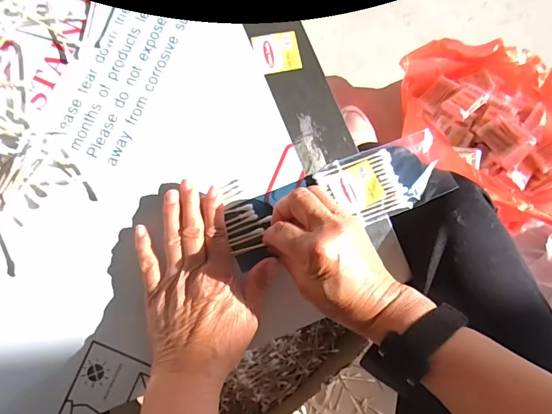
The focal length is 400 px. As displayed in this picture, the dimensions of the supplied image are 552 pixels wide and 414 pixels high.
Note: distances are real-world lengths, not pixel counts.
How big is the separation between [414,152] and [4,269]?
389 mm

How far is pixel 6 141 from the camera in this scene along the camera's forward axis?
36.5 cm

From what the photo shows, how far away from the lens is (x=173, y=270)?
13.41 inches

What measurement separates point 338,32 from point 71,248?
770 mm

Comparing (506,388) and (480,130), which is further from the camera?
(480,130)

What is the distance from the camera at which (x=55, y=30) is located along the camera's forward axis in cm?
38.3

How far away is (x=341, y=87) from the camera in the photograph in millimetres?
874

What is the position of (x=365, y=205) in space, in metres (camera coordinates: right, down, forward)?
(0.083, -0.001, 0.372)

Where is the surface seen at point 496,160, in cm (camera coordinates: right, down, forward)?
(41.7, -8.8, 75.7)

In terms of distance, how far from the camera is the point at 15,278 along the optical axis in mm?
351

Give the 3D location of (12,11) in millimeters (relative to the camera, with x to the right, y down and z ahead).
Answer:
(-246, -182, 372)

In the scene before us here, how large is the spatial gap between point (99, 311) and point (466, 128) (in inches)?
28.24

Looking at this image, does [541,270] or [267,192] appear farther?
[541,270]

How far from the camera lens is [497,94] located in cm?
78.9

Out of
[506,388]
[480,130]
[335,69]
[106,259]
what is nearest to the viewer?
[506,388]

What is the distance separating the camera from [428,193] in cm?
37.4

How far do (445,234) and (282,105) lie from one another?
0.629 feet

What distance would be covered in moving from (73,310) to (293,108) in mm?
272

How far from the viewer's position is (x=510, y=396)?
24.2 cm

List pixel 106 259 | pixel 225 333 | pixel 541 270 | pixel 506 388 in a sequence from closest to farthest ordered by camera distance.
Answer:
1. pixel 506 388
2. pixel 225 333
3. pixel 106 259
4. pixel 541 270

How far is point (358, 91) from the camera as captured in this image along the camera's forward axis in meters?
0.874

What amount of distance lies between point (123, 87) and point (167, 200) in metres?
0.123

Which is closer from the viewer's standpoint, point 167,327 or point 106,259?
point 167,327
